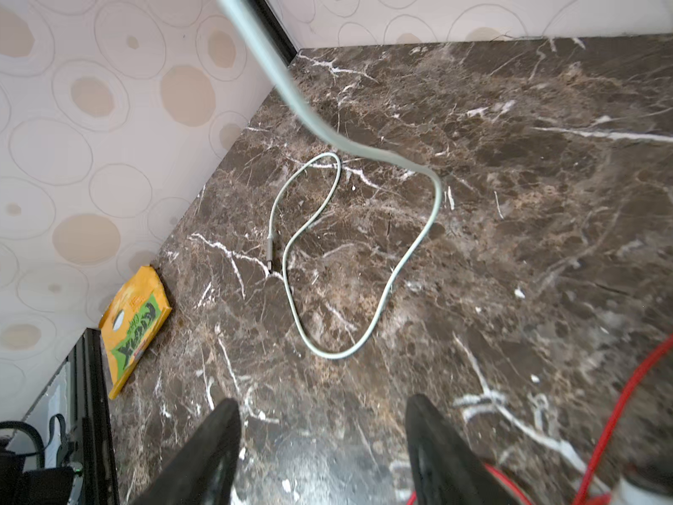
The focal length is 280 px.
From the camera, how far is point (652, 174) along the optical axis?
0.702 feet

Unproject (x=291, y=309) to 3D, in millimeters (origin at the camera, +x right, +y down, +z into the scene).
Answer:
(-53, 64, 333)

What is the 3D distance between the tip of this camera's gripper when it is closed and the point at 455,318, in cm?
18.0

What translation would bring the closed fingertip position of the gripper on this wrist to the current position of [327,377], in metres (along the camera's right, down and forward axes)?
(-0.004, 0.065, 0.183)

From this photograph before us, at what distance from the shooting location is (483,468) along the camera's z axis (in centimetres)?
6.6

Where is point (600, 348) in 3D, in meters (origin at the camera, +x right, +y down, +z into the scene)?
(0.170, 0.058, 0.192)

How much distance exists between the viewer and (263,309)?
35.6 cm

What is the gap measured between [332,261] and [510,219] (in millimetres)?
177

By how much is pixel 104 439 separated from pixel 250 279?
0.337m

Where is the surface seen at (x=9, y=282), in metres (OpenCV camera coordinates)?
(-0.599, 0.051, 0.490)

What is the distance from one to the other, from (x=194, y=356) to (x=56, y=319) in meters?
0.419

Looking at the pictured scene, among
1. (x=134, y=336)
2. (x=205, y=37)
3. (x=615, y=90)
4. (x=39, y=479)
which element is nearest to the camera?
(x=615, y=90)

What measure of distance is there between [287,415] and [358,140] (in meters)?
0.325

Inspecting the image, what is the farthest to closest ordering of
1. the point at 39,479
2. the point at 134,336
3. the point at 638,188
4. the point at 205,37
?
1. the point at 205,37
2. the point at 134,336
3. the point at 39,479
4. the point at 638,188

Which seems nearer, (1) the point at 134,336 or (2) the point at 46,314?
(1) the point at 134,336

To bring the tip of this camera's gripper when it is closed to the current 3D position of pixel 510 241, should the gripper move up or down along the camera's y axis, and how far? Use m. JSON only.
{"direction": "up", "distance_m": 0.058}

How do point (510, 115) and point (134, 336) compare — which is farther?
point (134, 336)

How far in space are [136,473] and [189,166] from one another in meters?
0.516

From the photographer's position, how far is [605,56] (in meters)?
0.263

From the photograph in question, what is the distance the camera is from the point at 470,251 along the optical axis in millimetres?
256

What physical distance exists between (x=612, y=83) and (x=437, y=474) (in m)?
0.333

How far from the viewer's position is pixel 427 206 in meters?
0.295

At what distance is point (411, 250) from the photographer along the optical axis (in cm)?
28.4

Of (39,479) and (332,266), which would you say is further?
(39,479)

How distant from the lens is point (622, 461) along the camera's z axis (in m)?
0.169

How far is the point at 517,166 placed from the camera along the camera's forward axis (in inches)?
10.43

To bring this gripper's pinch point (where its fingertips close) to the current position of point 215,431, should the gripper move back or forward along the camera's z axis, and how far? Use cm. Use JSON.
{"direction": "back", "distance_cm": 2.0}
